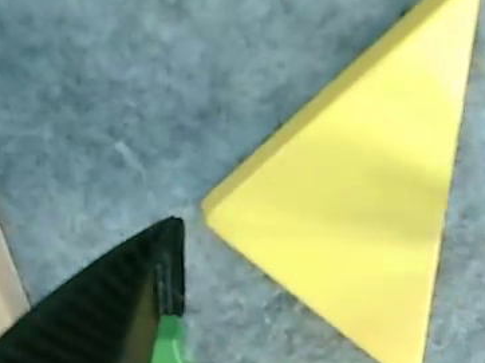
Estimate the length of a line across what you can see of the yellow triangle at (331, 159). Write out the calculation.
Real size: about 3.9 cm
Opposite edges: (258, 148), (450, 179)
Size in pixels = sqrt((450 - 258)^2 + (179 - 148)^2) = 194 px
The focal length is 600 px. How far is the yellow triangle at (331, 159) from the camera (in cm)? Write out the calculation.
Distance = focal length * real size / size in pixels = 600 * 3.9 / 194 = 12.1 cm
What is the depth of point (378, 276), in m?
0.131
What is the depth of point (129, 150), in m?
0.129
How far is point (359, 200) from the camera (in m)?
0.124
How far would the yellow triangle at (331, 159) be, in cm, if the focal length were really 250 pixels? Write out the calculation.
Distance = focal length * real size / size in pixels = 250 * 3.9 / 194 = 5.0 cm
